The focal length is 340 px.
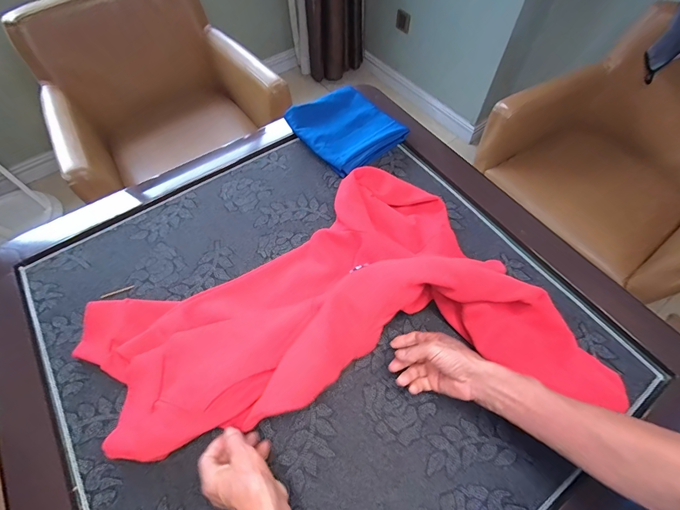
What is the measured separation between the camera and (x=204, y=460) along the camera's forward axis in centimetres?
41.7

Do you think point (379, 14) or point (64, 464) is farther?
point (379, 14)

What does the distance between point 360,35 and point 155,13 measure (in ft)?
3.503

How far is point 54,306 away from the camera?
57.7 cm

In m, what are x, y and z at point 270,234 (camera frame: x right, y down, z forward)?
(-0.134, -0.039, 0.652)

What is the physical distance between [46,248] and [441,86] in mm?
1767

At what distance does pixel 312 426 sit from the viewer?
489mm

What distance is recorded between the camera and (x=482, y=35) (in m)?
1.403

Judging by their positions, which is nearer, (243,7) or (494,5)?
(494,5)

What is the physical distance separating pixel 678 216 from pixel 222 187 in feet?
4.769

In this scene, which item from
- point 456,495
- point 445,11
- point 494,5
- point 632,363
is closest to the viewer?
point 456,495

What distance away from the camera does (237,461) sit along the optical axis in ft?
1.286

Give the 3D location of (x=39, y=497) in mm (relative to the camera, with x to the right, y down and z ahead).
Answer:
(-392, 316, 440)

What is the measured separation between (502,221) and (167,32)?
1.180 metres

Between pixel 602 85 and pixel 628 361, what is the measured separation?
3.064 ft

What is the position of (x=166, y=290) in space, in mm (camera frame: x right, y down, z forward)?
(-306, 62, 594)

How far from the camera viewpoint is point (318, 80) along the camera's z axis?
189.7cm

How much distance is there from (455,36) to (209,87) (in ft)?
3.539

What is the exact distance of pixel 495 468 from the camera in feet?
1.504

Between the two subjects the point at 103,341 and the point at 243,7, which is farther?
the point at 243,7

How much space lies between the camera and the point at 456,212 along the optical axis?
0.671 m

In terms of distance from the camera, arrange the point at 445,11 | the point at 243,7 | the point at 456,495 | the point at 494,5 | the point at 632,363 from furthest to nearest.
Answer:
the point at 243,7 > the point at 445,11 > the point at 494,5 > the point at 632,363 > the point at 456,495

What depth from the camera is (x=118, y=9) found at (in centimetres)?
102.5
